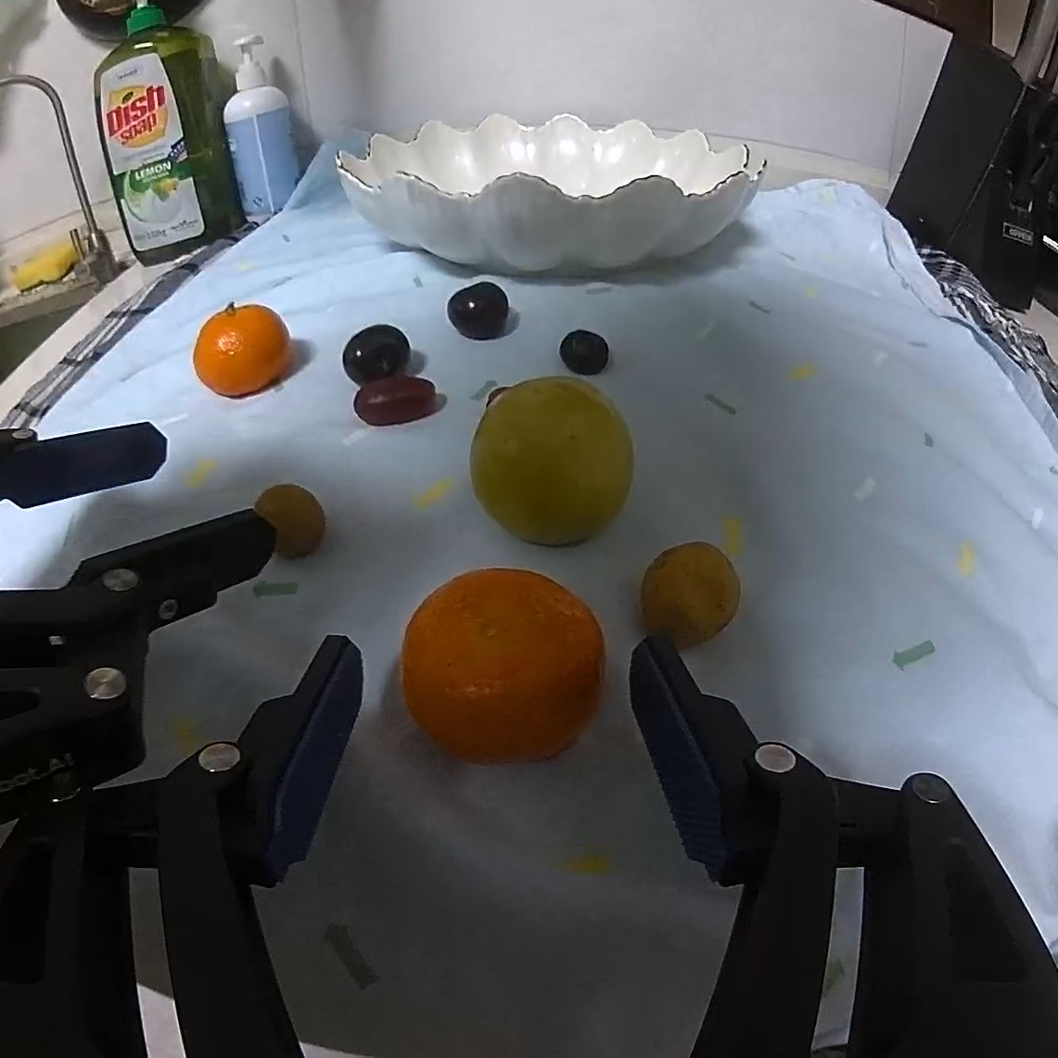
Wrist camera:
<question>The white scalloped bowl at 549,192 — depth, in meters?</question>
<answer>0.239 meters</answer>
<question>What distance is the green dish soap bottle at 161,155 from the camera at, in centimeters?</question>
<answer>36.4 centimeters</answer>
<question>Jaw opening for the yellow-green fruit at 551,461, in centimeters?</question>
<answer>4.7 centimeters</answer>
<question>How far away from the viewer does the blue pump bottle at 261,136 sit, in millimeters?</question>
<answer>398 millimeters</answer>
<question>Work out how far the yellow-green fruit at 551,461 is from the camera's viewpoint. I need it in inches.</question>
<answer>6.0 inches</answer>
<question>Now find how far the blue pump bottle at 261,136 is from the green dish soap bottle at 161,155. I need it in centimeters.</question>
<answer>9.1 centimeters</answer>
